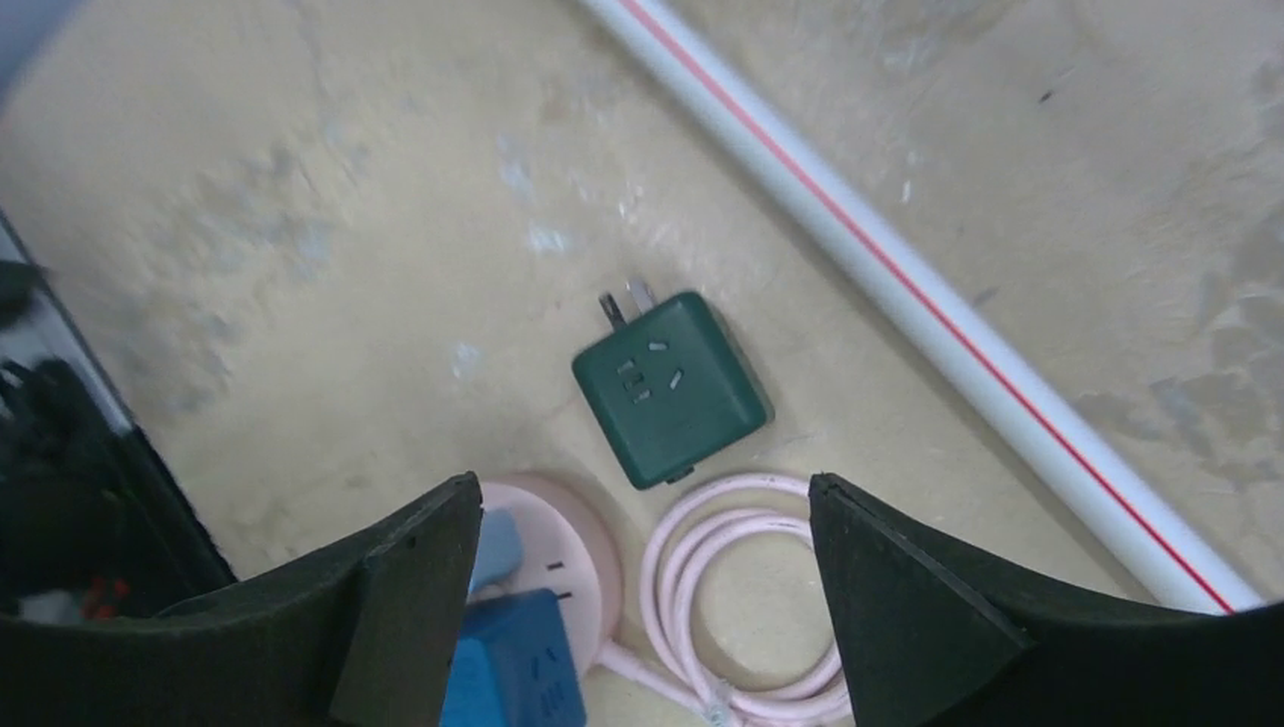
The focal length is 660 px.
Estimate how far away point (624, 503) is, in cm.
29.8
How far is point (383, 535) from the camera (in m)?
0.102
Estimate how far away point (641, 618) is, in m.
0.293
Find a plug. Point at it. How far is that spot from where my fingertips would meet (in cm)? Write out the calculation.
Where the fingertips would meet: pixel (645, 489), depth ≈ 14.8 cm
Plug: pixel (671, 390), depth ≈ 23.7 cm
Ahead = object depth − fingertip depth = 23.7 − 14.8 = 8.9 cm
Right of the fingertips ≈ 0.8 cm
Down from the fingertips ≈ -2.0 cm
Distance = √(ahead² + right² + down²) = √(8.9² + 0.8² + (-2.0)²) = 9.2 cm
